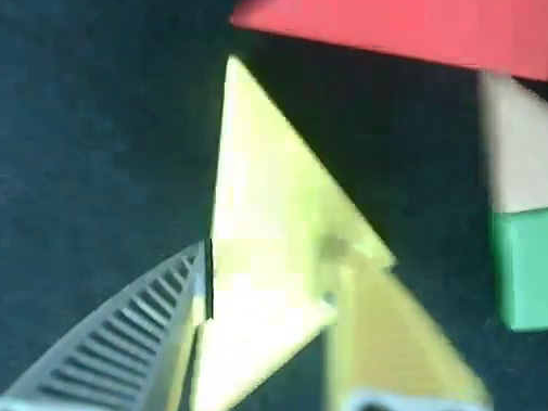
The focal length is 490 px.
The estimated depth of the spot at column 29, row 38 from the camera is 129 mm.
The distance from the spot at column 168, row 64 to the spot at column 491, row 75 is 80 mm.
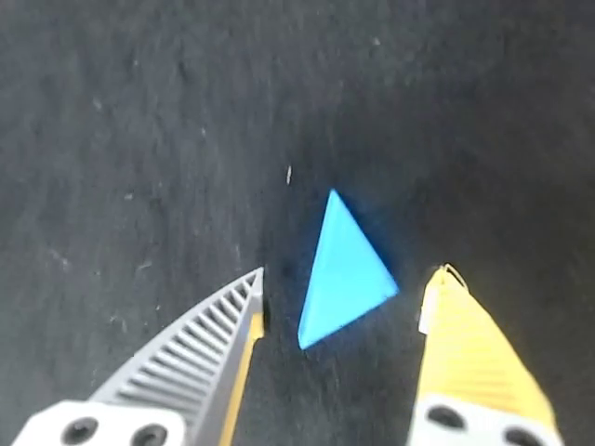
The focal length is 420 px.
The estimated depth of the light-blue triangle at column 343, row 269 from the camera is 120 mm.
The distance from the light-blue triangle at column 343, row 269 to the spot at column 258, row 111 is 50 mm.
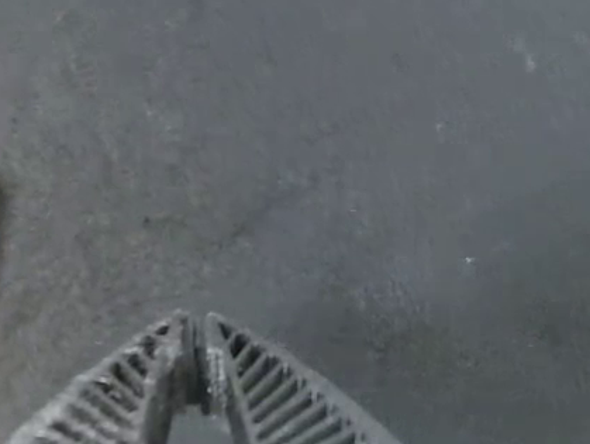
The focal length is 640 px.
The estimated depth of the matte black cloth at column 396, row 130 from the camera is 216 mm.
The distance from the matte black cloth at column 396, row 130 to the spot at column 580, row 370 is 92 mm.
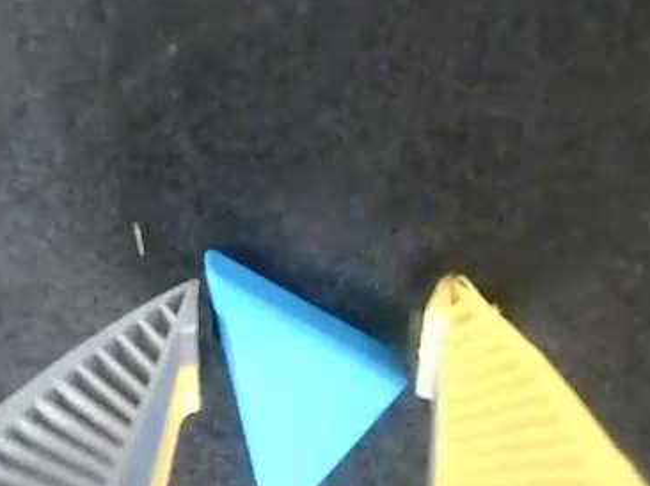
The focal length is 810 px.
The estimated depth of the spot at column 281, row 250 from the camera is 111 mm.
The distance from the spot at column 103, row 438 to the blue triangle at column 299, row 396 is 31 mm.
